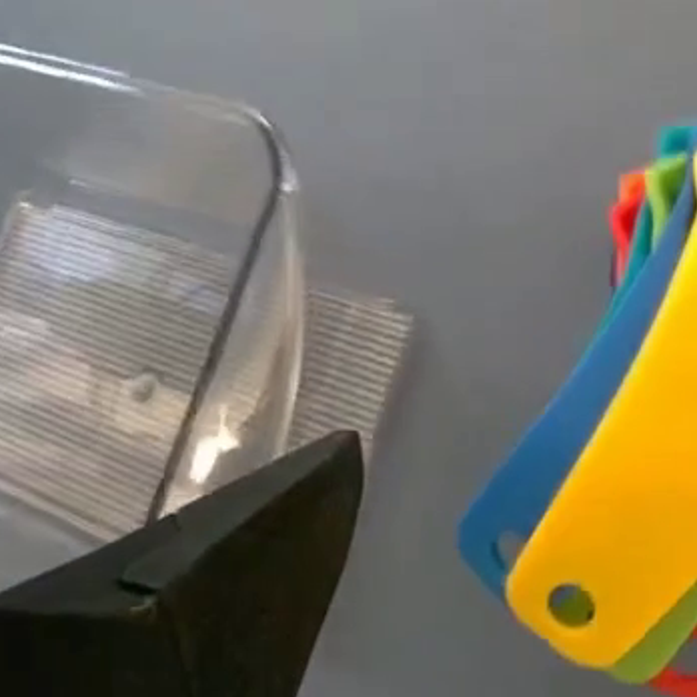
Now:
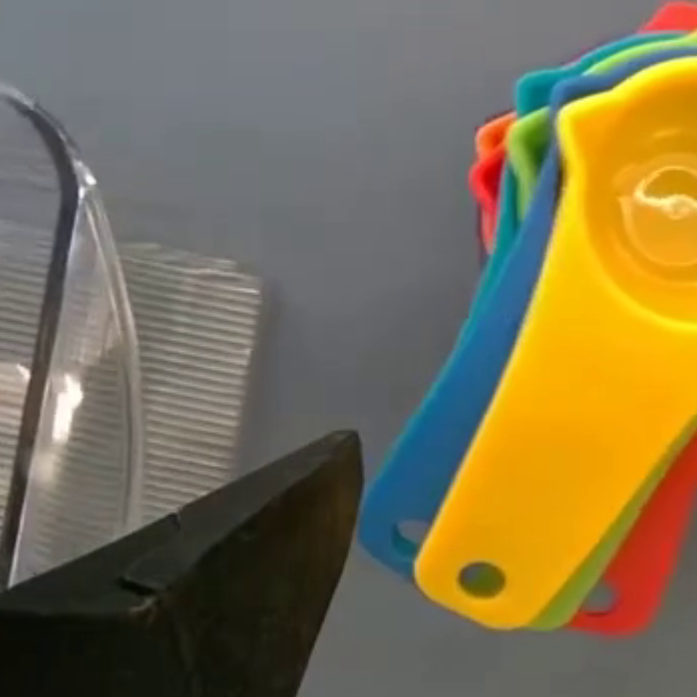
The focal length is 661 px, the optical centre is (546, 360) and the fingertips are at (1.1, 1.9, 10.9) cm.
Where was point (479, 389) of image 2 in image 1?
[592, 408]
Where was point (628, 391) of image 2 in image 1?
out of view
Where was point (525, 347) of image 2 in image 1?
[641, 368]
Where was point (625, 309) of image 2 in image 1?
out of view
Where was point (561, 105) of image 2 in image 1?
out of view
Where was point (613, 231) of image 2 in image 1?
out of view
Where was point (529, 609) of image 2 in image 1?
[617, 648]
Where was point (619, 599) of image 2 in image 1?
out of view
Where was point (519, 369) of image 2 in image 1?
[633, 389]
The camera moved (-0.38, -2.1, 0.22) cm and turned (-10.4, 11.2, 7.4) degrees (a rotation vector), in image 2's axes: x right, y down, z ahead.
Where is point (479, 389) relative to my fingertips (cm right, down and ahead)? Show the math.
In image 1: (592, 408)
Lens distortion: small
Without the rotation = (592, 408) rotated by (10.4, -11.2, -7.4) degrees = (460, 290)
Parallax in y = 290 − 389 = -99 px
Pixels from centre = 290 − 360 = -70 px
Depth = (focal length × move down − pixels from centre × move ahead) ÷ parallax = (661 × (-2.1) − (-70) × 0.22) ÷ (-99) = (-1388.1 − (-15.4)) ÷ (-99) = -1372.7 ÷ (-99) = 13.9 cm
Right of the camera = (x − centre x) × depth ÷ focal length = (479 − 546) × 13.9 ÷ 661 = -1.4 cm
Down from the camera = (y − centre y) × depth ÷ focal length = (389 − 360) × 13.9 ÷ 661 = 0.6 cm
From the fingertips = (right, down, depth) − fingertips = (-1.4, 0.6, 13.9) − (1.1, 1.9, 10.9) = (-2.5, -1.3, 3.0) cm
If I closed now, would that point be between the fingertips? no
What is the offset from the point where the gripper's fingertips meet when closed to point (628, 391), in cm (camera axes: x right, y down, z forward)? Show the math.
In image 1: out of view, so can't triangulate
Depth by eye ≈ 13.1 cm
Right of the camera = (x − centre x) × depth ÷ focal length = (628 − 546) × 13.1 ÷ 661 = 1.6 cm
Down from the camera = (y − centre y) × depth ÷ focal length = (391 − 360) × 13.1 ÷ 661 = 0.6 cm
From the fingertips = (right, down, depth) − fingertips = (1.6, 0.6, 13.1) − (1.1, 1.9, 10.9) = (0.5, -1.3, 2.2) cm
If I closed now, would that point be between the fingertips? no
